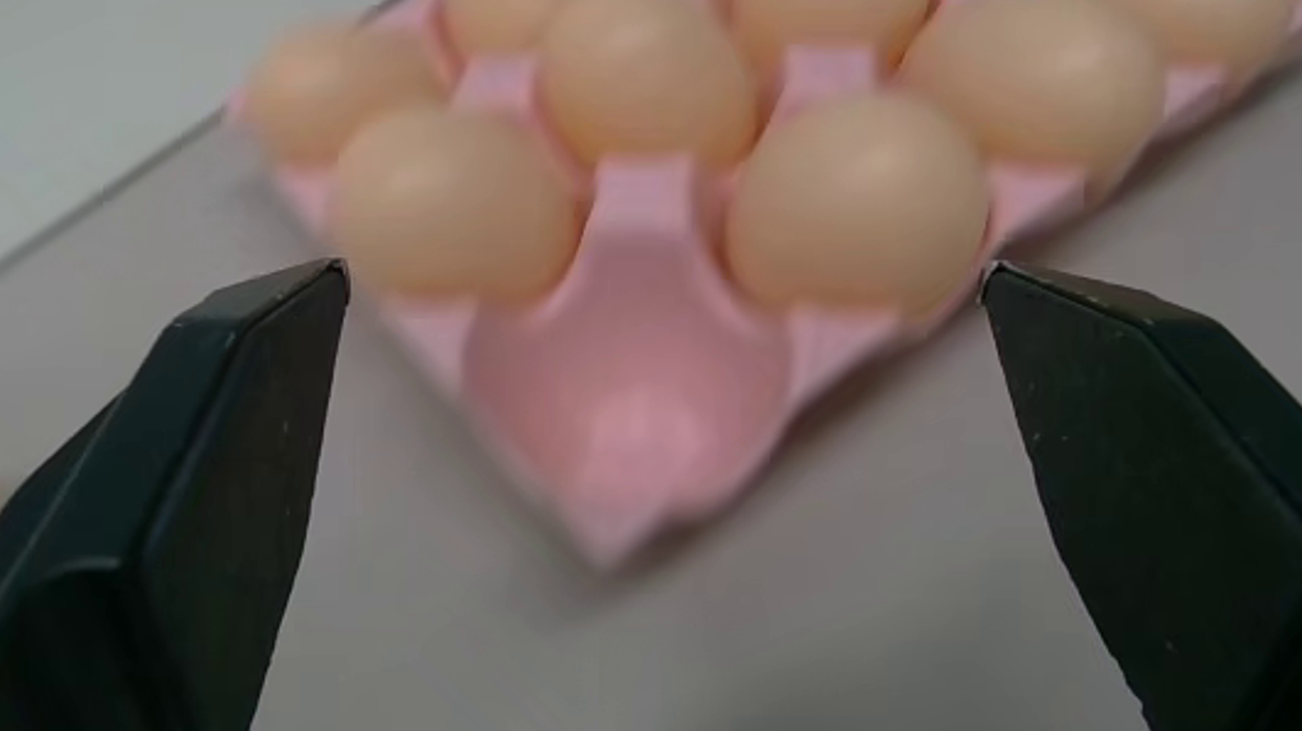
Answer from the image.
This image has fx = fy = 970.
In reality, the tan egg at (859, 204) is 4.0 cm wide.
